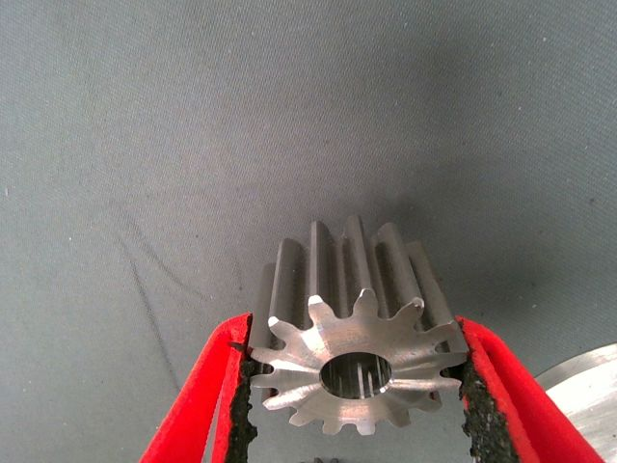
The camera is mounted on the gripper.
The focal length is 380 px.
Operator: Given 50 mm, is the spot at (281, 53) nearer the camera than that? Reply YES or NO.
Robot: NO
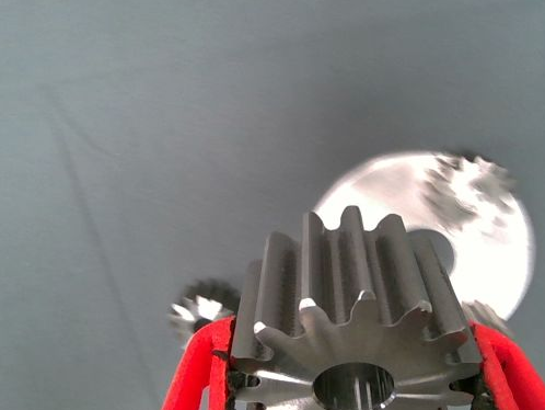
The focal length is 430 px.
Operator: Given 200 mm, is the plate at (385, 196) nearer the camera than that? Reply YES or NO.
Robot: NO
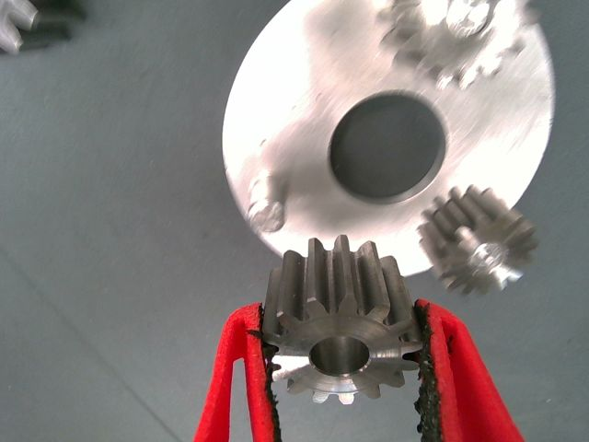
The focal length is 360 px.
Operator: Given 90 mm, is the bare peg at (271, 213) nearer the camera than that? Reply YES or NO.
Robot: NO
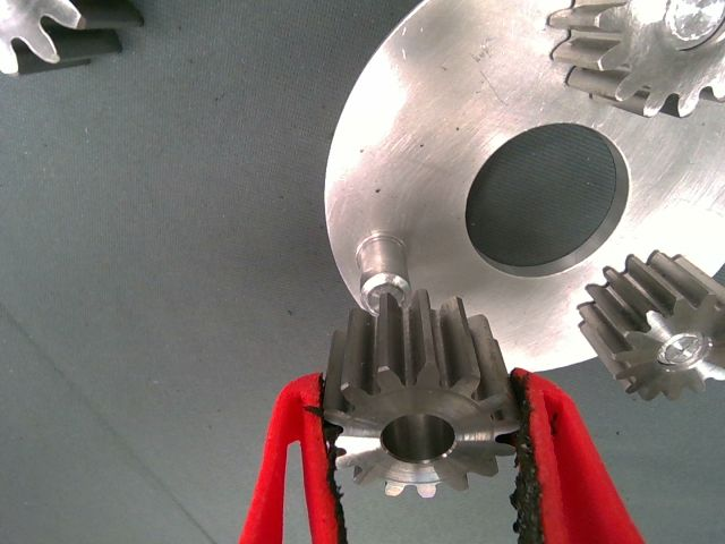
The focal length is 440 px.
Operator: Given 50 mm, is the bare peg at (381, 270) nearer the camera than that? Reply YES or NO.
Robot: NO
